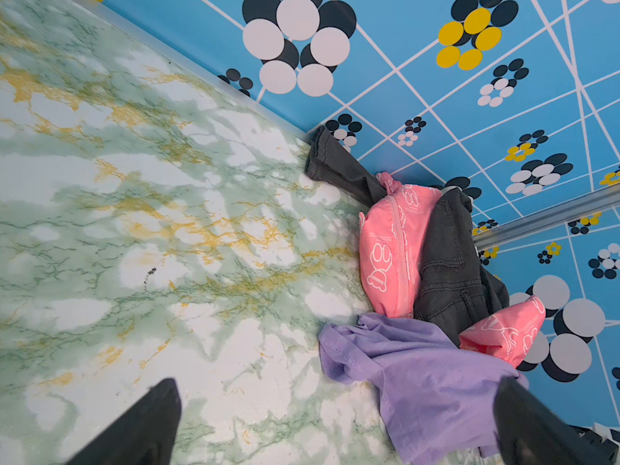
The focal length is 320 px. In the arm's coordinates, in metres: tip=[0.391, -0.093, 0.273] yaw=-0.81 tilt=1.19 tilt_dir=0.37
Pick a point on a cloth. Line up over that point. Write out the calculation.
Cloth: at (428, 381)
Where the gripper would land: (104, 419)
Offset right in the image ~ 0.351 m
Offset up in the image ~ 0.042 m
Image right, in the arm's axes = (cos(yaw), sin(yaw)) = (cos(-0.81), sin(-0.81)) = (0.689, -0.724)
Image up, in the arm's axes = (-sin(yaw), cos(yaw)) = (0.724, 0.689)
Move = offset right * image right + offset up * image up = 0.351 * (0.689, -0.724) + 0.042 * (0.724, 0.689) = (0.272, -0.225) m
Target = tip + move = (0.391, -0.093) + (0.272, -0.225) = (0.663, -0.318) m
Distance to move = sqrt(0.272**2 + (-0.225)**2) = 0.353 m
Lined up before moving (within 0.02 m)? 0.353 >= 0.02, so no
